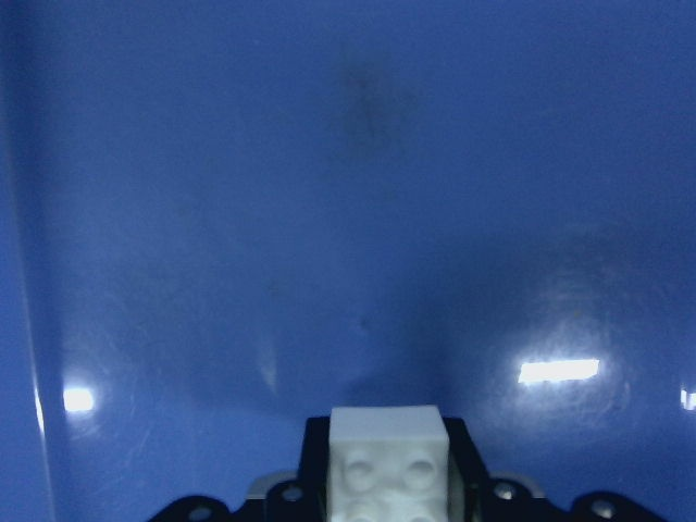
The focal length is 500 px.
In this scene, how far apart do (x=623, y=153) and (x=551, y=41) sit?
0.129 feet

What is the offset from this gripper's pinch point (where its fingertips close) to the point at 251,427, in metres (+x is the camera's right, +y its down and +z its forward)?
(-0.045, -0.003, 0.005)

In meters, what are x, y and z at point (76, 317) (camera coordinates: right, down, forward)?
(-0.089, 0.018, 0.162)

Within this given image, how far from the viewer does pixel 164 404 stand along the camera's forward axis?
0.542 ft

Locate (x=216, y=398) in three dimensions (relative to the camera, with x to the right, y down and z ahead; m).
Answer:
(-0.044, 0.045, 0.165)

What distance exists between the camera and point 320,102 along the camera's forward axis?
0.494ft

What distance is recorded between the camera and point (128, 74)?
15.1 centimetres

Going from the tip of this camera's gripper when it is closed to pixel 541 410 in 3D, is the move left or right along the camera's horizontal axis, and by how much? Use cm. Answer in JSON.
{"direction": "right", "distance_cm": 4.9}

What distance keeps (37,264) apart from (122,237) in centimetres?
2.9

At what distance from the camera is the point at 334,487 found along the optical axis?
0.433 feet

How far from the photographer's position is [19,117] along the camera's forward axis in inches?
6.00

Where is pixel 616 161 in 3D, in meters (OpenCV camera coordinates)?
(0.079, -0.030, 0.150)

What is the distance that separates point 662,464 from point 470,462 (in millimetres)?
81

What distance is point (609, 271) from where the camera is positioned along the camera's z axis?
155mm

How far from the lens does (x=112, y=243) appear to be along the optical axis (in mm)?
158

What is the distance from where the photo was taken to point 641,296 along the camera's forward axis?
0.511 ft

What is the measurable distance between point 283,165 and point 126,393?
0.091 m

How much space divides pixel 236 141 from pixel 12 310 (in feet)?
0.288

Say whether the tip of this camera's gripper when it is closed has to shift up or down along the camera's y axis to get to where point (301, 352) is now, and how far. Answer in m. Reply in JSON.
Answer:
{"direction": "up", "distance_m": 0.029}

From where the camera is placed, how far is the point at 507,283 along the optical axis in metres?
0.156

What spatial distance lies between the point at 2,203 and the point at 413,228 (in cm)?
12.6

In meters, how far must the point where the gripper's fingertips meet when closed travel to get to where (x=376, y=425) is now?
0.024
